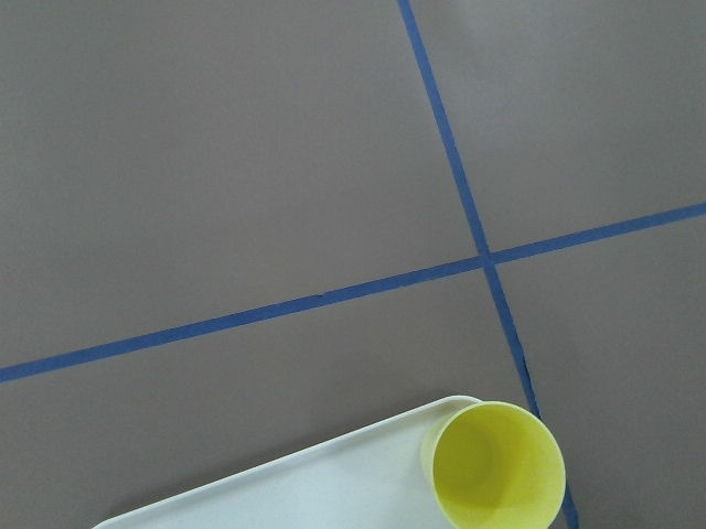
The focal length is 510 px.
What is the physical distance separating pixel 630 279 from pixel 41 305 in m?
0.450

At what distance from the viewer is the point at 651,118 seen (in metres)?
0.442

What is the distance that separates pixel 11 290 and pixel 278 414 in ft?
0.715

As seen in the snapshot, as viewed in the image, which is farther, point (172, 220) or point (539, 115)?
point (539, 115)

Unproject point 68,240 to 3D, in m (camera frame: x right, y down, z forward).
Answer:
(-0.216, -0.020, 0.389)

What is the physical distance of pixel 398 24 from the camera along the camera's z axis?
0.451 metres

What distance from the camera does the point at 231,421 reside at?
1.197ft

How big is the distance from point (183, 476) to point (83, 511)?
0.069 m

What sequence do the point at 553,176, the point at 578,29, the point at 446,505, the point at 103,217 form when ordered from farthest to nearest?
the point at 578,29, the point at 553,176, the point at 103,217, the point at 446,505

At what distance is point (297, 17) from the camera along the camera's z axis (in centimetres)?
44.7

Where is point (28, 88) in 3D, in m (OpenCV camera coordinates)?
(-0.266, -0.146, 0.416)

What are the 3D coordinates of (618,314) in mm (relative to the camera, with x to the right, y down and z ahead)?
(206, 37, 399)

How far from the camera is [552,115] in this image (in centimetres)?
43.7

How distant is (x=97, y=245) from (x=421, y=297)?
250 mm

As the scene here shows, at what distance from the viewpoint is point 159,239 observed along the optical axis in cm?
39.3

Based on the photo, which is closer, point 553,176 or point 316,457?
point 316,457

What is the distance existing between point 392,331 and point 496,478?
0.408ft

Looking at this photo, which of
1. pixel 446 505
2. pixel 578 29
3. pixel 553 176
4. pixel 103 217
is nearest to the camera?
pixel 446 505

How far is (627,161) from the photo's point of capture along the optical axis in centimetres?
43.1

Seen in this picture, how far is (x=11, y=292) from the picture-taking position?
1.238 feet

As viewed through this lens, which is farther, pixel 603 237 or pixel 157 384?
pixel 603 237

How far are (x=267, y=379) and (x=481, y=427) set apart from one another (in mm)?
156

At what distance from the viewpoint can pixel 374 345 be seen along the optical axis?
1.257 feet
